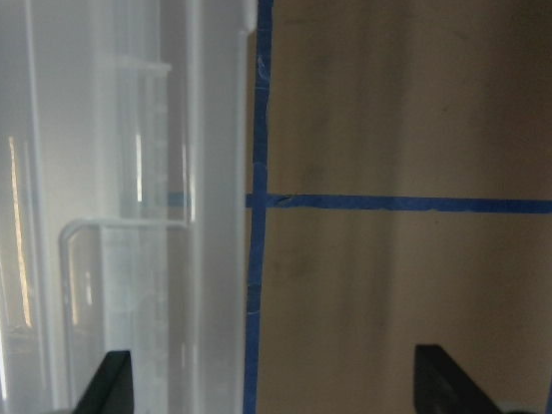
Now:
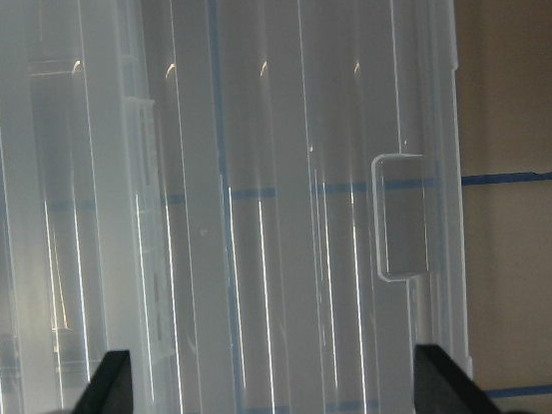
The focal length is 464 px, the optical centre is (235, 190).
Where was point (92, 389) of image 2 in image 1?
on the gripper
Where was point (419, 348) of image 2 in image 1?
on the gripper
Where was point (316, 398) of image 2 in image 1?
out of view
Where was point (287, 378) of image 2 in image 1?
out of view
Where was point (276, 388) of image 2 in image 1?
out of view
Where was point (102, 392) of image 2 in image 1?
on the gripper
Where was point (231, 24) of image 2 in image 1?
out of view
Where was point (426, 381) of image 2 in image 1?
on the gripper
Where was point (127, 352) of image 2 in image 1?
on the gripper
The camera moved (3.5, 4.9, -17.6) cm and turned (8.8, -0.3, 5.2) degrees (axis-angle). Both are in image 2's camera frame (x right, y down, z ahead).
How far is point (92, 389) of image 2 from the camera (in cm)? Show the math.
In image 1: it moves with the camera, so can't triangulate
Estimated depth ≈ 11.9 cm
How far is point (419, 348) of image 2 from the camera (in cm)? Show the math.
In image 1: it moves with the camera, so can't triangulate
Estimated depth ≈ 14.2 cm
